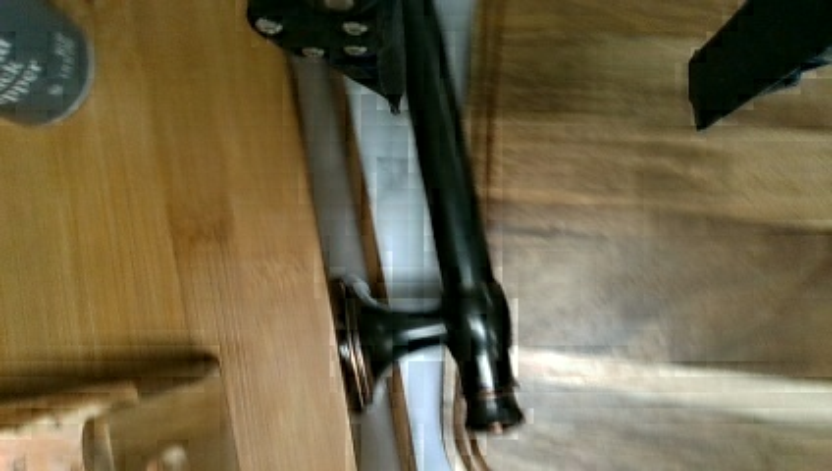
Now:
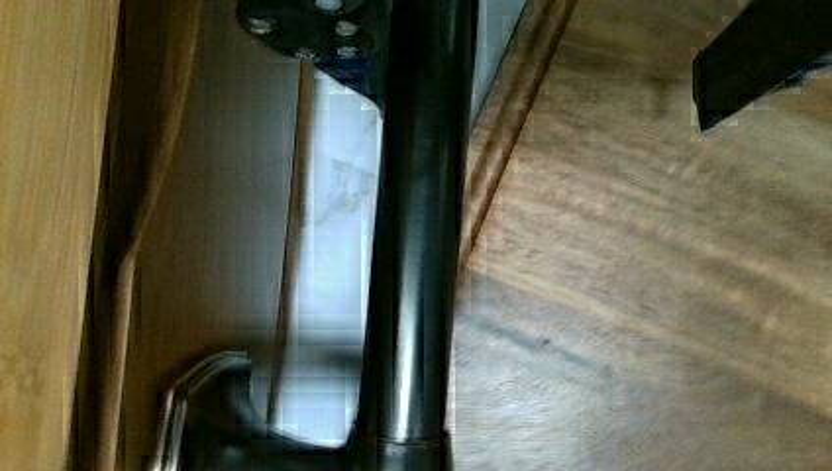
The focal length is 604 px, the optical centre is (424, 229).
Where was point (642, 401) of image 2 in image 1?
[628, 248]
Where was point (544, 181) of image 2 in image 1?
[521, 127]
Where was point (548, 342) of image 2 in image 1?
[555, 229]
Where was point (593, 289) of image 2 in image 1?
[574, 186]
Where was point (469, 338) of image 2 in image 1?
[503, 241]
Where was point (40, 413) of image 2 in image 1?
[309, 280]
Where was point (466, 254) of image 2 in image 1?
[485, 190]
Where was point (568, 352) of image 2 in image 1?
[570, 231]
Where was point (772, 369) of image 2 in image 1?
[705, 202]
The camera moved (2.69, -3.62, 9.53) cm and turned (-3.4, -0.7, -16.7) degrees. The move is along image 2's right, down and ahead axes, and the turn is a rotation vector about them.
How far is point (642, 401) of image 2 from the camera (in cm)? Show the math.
In image 1: (628, 248)
Lens distortion: small
Corrected for the turn = (628, 248) rotated by (3.4, 0.7, 16.7) degrees = (627, 272)
Disparity in y = 272 - 401 = -129 px
Pixels from centre = 272 - 229 = 43 px
Depth = (focal length * move down - pixels from centre * move ahead) / disparity = (604 * (-3.62) - 43 * 9.53) / (-129) = (-2186.48 - 409.79) / (-129) = -2596.27 / (-129) = 20.1 cm
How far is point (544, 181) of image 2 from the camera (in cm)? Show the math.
In image 1: (521, 127)
Lens distortion: small
Corrected for the turn = (521, 127) rotated by (3.4, 0.7, 16.7) degrees = (560, 124)
Disparity in y = 124 - 181 = -57 px
Pixels from centre = 124 - 229 = -105 px
Depth = (focal length * move down - pixels from centre * move ahead) / disparity = (604 * (-3.62) - (-105) * 9.53) / (-57) = (-2186.48 - (-1000.65)) / (-57) = -1185.83 / (-57) = 20.8 cm
